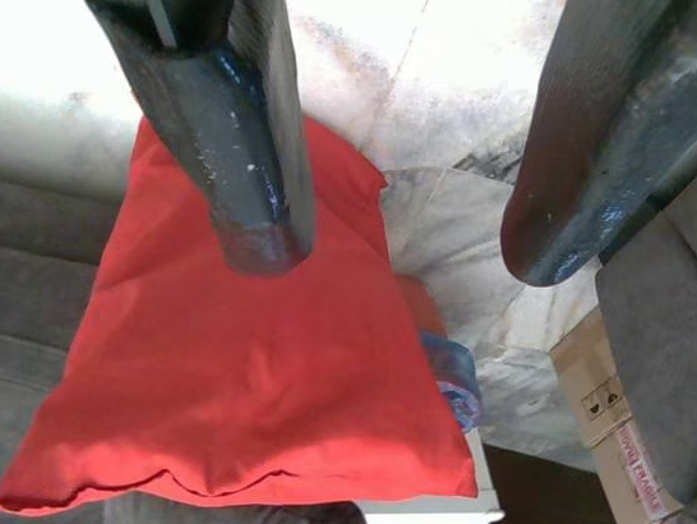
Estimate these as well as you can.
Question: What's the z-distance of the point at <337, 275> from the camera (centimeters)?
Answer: 54.3cm.

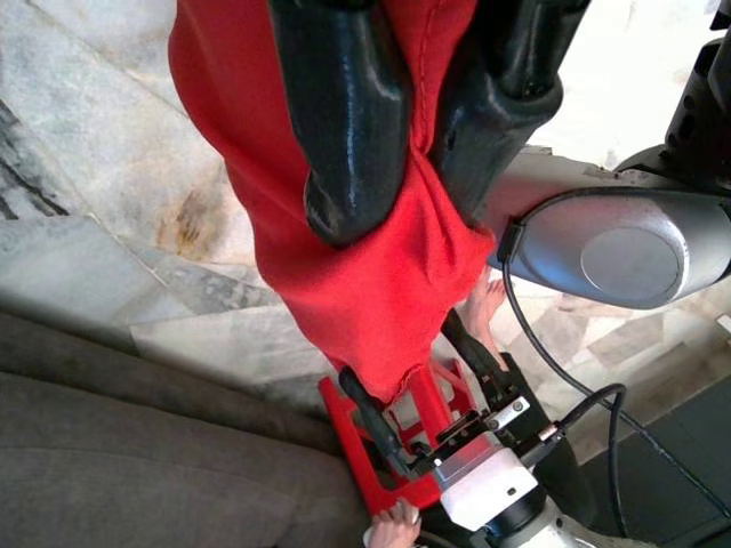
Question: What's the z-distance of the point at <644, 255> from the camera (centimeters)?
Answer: 26.0cm.

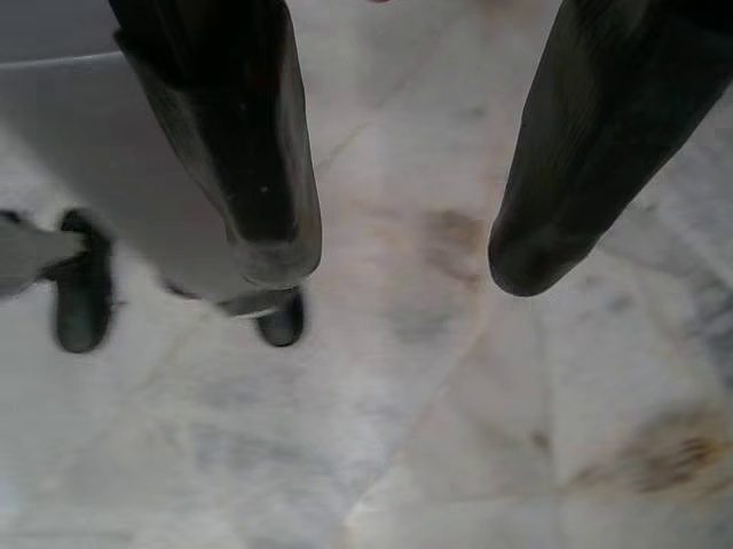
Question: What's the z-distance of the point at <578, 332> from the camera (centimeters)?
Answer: 61.8cm.

